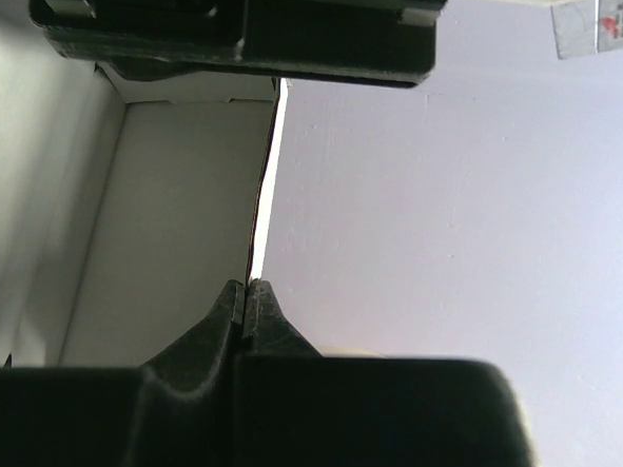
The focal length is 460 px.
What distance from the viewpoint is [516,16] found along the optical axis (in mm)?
575

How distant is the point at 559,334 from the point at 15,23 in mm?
658

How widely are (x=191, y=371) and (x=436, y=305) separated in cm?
56.4

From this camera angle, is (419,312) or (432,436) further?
(419,312)

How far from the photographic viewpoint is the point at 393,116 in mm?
589

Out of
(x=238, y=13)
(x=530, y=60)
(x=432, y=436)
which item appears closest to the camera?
(x=432, y=436)

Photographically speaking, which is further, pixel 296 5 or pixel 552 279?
pixel 552 279

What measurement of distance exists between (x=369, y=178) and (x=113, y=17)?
1.663 ft

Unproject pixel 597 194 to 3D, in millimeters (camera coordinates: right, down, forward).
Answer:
(355, -49, 600)

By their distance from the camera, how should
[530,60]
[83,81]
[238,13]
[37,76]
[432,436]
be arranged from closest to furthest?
[432,436], [238,13], [37,76], [83,81], [530,60]

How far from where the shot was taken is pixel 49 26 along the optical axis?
0.328 ft

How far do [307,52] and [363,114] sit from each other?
0.492 metres

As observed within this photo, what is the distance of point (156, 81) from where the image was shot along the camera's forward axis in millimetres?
179

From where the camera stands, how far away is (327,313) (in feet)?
1.985

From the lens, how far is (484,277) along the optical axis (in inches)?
23.72

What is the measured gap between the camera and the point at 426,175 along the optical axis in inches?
23.37

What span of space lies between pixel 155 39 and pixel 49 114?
6.8 centimetres

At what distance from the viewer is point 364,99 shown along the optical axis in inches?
23.19

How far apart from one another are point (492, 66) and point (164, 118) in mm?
513

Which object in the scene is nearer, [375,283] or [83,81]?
[83,81]

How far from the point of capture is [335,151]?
591mm

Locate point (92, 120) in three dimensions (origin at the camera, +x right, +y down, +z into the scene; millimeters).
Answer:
(-85, -44, 171)

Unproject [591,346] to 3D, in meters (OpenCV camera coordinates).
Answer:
(0.356, 0.144, 0.612)
